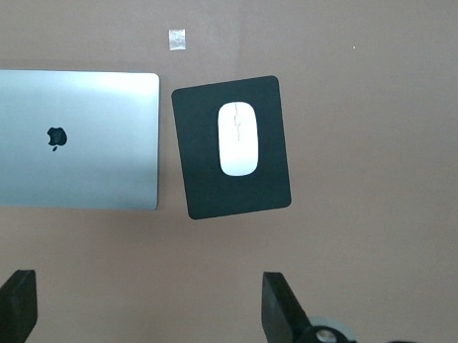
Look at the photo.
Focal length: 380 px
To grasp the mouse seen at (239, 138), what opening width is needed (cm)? 5.9 centimeters
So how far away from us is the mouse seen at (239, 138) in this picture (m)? 0.589 meters
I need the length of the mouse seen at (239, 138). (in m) 0.113 meters
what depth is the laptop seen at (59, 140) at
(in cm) 58.4 centimeters
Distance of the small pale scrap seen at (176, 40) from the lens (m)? 0.574 meters
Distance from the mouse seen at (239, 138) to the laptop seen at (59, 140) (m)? 0.275 meters
